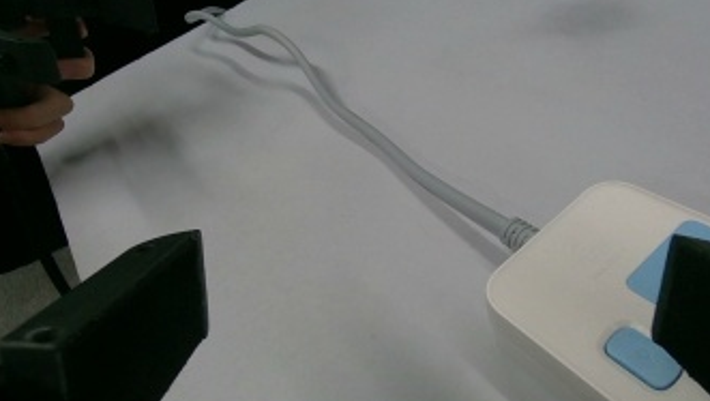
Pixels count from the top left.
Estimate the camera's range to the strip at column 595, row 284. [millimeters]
138
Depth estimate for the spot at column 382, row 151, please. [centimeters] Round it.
27
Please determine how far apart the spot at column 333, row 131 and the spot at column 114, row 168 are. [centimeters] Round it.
19
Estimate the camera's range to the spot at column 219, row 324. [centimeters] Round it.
22
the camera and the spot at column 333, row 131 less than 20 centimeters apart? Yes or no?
No
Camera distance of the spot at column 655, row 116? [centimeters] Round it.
21
